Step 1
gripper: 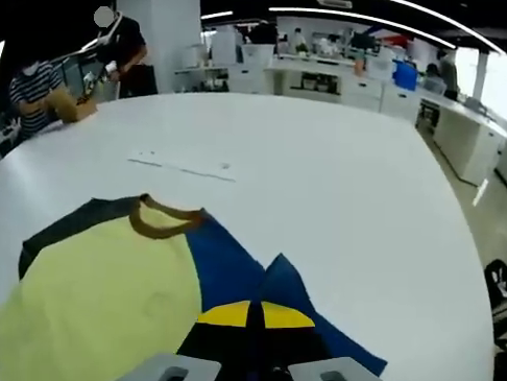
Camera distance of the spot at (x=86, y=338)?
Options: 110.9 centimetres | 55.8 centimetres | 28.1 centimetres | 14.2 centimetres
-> 14.2 centimetres
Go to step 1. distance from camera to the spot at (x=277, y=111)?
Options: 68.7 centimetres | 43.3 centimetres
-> 68.7 centimetres
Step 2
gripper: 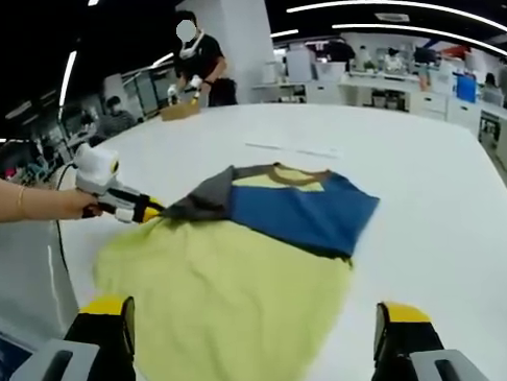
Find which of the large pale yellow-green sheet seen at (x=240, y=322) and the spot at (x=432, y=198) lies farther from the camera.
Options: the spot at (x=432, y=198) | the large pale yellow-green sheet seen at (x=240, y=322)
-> the spot at (x=432, y=198)
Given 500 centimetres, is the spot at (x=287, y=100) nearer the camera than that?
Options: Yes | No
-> Yes
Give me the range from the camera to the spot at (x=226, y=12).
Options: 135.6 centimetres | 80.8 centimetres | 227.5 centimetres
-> 227.5 centimetres
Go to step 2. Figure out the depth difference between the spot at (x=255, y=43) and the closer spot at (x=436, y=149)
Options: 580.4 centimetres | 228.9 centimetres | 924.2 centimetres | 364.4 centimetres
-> 228.9 centimetres
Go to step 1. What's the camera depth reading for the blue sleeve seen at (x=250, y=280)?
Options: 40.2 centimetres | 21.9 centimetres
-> 21.9 centimetres
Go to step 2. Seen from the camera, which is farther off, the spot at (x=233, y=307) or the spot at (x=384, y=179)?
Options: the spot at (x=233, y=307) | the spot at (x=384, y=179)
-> the spot at (x=384, y=179)
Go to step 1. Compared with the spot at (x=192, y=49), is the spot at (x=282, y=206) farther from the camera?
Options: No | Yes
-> No
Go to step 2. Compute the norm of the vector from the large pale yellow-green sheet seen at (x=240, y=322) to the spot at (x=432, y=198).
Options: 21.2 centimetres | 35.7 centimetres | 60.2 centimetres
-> 35.7 centimetres
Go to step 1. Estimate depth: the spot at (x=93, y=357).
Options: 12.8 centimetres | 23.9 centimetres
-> 12.8 centimetres
